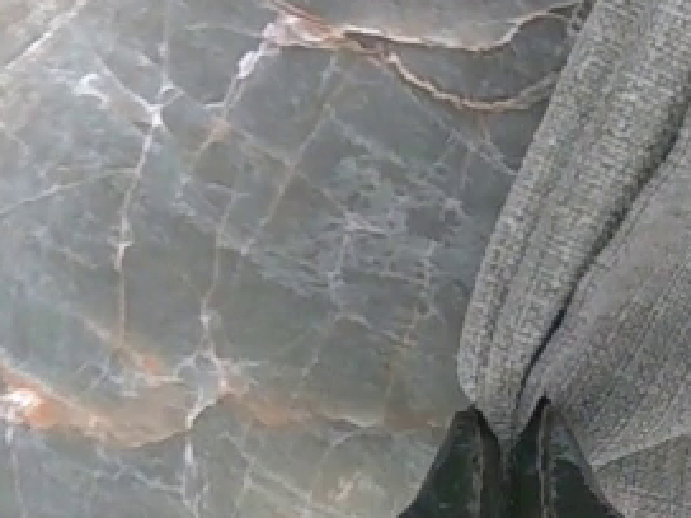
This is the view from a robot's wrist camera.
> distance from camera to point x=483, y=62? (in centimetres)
14.7 centimetres.
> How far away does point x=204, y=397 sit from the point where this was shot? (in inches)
Approximately 6.4 inches.
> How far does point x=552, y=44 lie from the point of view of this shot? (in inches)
5.7 inches.
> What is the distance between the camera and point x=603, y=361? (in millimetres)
Estimated at 152 millimetres.
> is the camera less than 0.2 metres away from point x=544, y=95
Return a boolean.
True
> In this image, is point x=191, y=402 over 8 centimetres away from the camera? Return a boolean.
True
